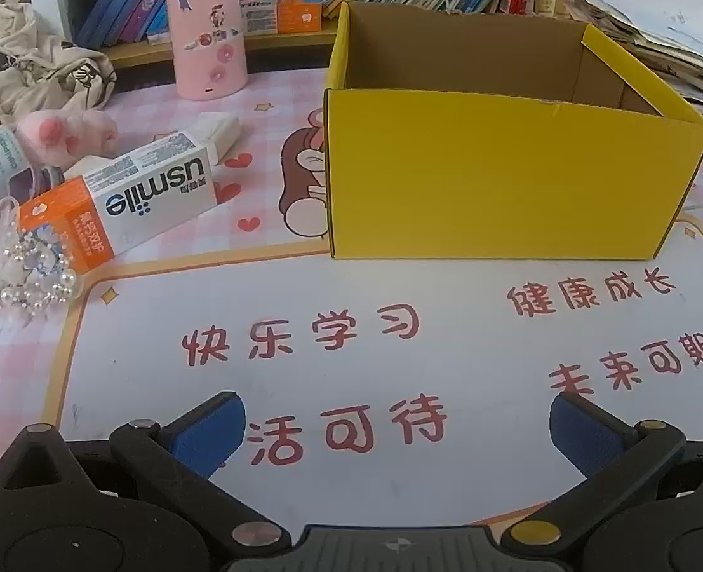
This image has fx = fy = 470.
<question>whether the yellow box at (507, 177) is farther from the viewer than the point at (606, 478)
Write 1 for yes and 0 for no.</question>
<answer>1</answer>
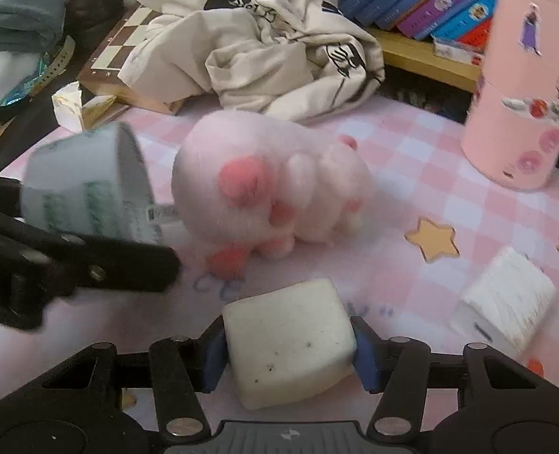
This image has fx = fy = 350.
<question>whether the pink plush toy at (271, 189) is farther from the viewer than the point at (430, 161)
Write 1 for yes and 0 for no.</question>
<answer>0</answer>
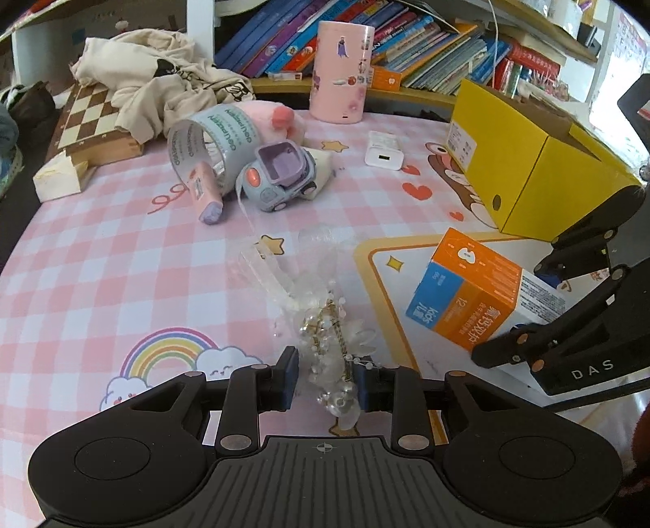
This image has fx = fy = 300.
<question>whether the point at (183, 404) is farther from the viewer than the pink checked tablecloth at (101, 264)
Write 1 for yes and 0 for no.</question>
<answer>0</answer>
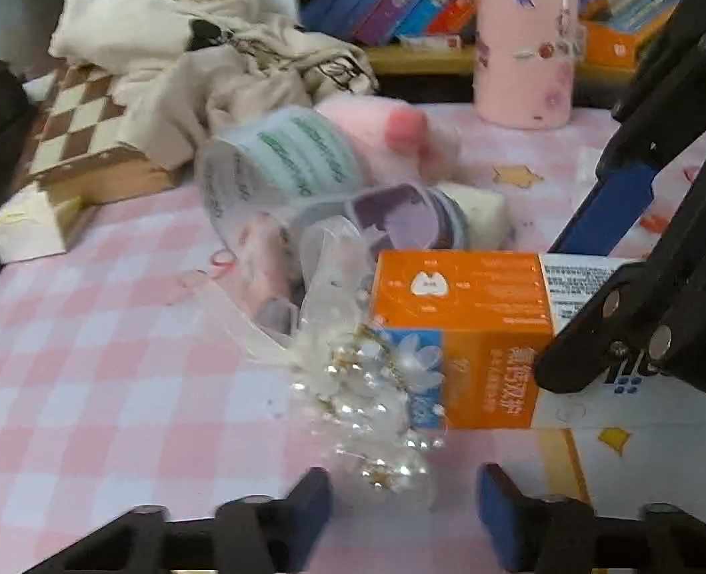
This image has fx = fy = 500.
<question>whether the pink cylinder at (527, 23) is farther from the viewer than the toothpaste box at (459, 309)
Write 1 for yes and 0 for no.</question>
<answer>1</answer>
